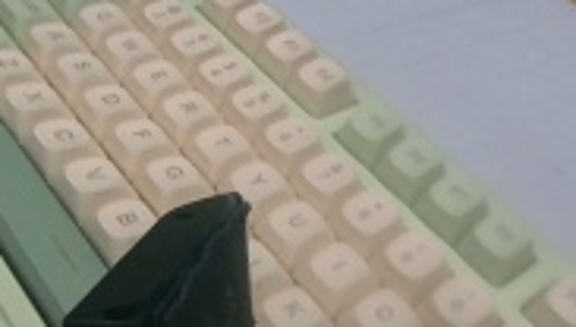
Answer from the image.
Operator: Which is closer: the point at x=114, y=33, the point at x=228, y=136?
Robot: The point at x=228, y=136.
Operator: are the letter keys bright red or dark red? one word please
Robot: cream
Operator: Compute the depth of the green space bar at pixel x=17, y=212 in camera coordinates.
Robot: 7.3 inches.
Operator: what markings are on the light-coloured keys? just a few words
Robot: printed letters and numbers
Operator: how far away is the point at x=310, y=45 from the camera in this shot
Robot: 9.7 inches.
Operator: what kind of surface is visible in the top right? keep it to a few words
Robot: a plain, pale bluish surface
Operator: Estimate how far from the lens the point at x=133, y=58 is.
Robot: 9.4 inches.
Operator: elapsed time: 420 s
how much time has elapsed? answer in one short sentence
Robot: 420 seconds have elapsed.
